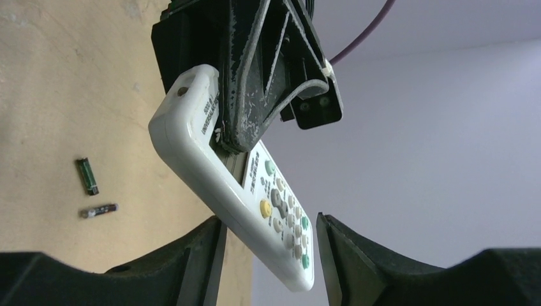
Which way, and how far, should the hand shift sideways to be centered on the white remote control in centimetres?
left by 1.3

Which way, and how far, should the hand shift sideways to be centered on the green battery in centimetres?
left by 20.5

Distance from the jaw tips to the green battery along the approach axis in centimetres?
11.2

